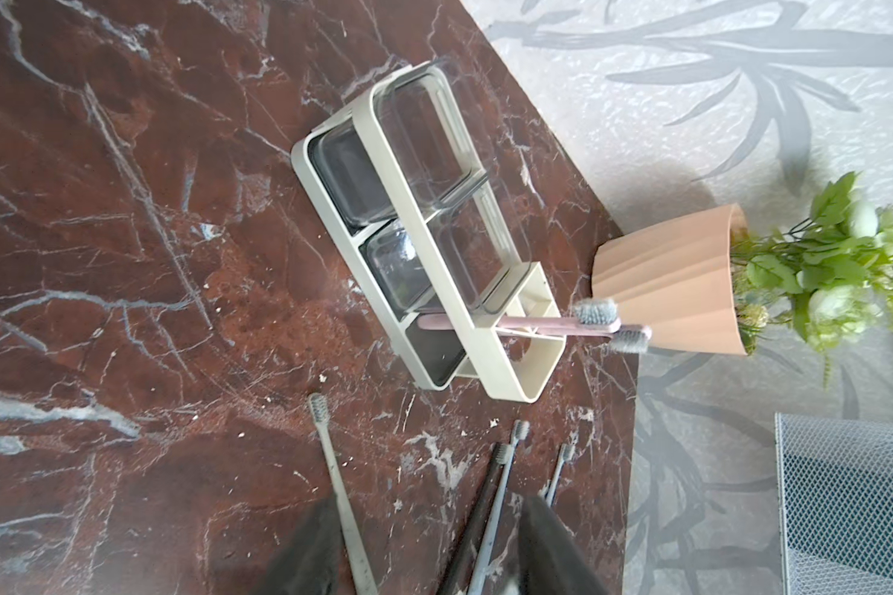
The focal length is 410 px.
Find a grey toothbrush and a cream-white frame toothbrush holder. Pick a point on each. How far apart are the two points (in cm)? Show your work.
Grey toothbrush: at (521, 428), depth: about 46.1 cm
Cream-white frame toothbrush holder: at (512, 381), depth: about 28.8 cm
Offset across the image: about 9.9 cm
Depth offset = 46.1 - 28.8 = 17.3 cm
Total distance = sqrt(offset across the image^2 + depth offset^2) = sqrt(9.9^2 + 17.3^2) = 19.9 cm
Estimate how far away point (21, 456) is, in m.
0.192
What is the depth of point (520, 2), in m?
0.469
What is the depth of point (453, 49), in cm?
44.6
